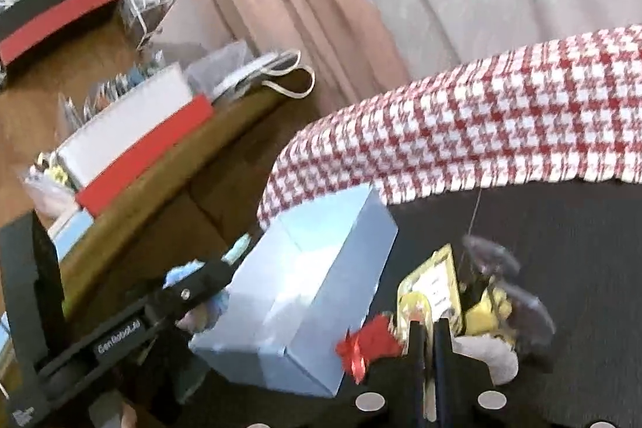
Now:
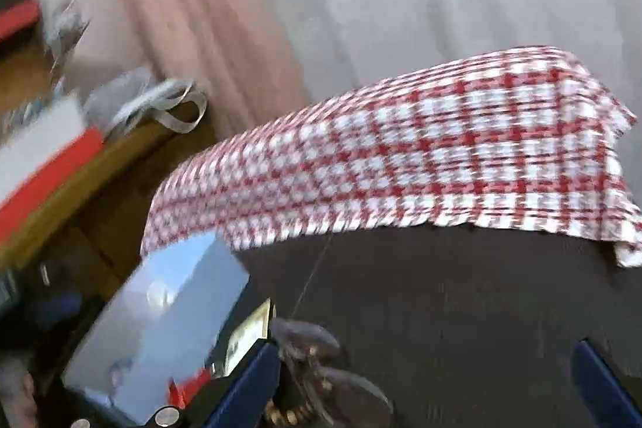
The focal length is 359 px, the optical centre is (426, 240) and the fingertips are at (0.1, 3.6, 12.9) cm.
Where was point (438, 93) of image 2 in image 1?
[585, 62]
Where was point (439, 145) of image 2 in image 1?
[587, 107]
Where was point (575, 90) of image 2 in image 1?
out of view
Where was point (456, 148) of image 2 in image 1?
[602, 111]
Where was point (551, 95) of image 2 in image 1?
out of view
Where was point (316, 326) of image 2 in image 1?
[500, 247]
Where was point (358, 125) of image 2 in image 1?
[514, 87]
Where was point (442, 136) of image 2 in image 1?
[590, 100]
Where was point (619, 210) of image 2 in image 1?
out of view
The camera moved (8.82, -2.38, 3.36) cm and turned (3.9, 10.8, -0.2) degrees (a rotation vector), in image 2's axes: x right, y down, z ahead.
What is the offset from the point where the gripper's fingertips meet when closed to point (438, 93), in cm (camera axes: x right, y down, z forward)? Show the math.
Same point in image 1: (585, 62)
Lens distortion: too large to triangulate
Estimated depth ≈ 29.4 cm
Right of the camera ≈ 1.1 cm
Down from the camera ≈ -12.8 cm
Offset = (right, down, depth) − fingertips = (1.1, -12.8, 29.4) − (0.1, 3.6, 12.9) = (1.0, -16.4, 16.5) cm
Would the fingertips close on that exact spot? no
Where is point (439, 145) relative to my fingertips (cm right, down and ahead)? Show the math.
Same point in image 1: (587, 107)
Lens distortion: too large to triangulate
Estimated depth ≈ 31.7 cm
Right of the camera ≈ 1.2 cm
Down from the camera ≈ -8.6 cm
Offset = (right, down, depth) − fingertips = (1.2, -8.6, 31.7) − (0.1, 3.6, 12.9) = (1.1, -12.2, 18.8) cm
Would the fingertips close on that exact spot? no
